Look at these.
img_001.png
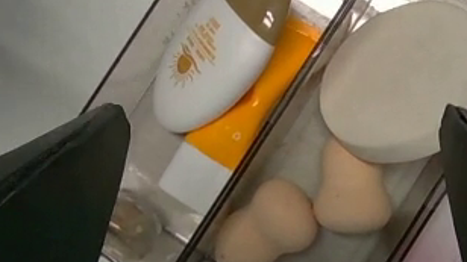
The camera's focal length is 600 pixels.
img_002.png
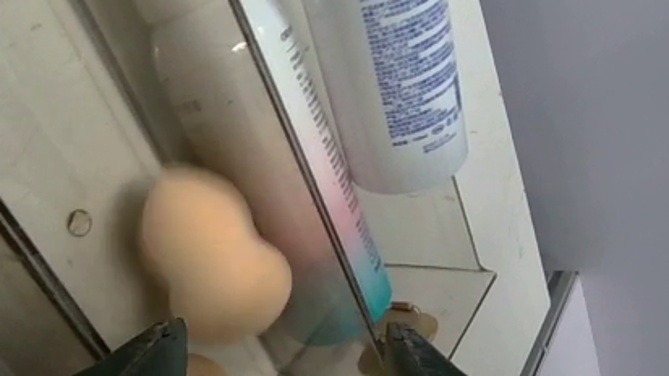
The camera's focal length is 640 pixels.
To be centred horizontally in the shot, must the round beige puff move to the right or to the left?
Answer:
right
